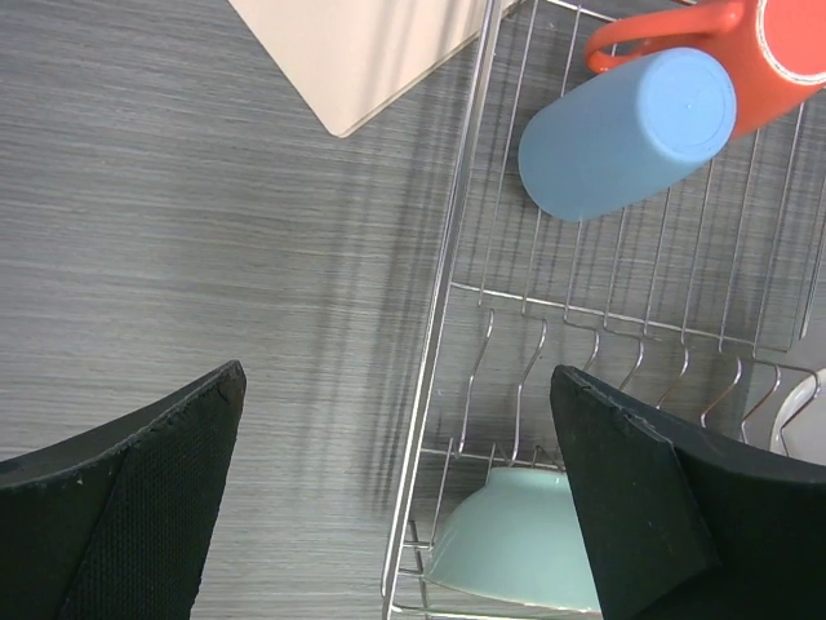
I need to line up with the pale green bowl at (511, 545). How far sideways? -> About 0.051 meters right.
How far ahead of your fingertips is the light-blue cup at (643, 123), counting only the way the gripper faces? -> Approx. 0.123 meters.
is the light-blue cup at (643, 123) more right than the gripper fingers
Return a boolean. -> true
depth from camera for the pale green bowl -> About 0.248 meters.
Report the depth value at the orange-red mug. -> Roughly 0.234 meters from the viewpoint.
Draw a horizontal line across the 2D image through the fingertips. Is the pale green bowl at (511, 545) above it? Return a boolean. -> False.
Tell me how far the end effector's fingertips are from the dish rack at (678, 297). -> 0.305 meters.
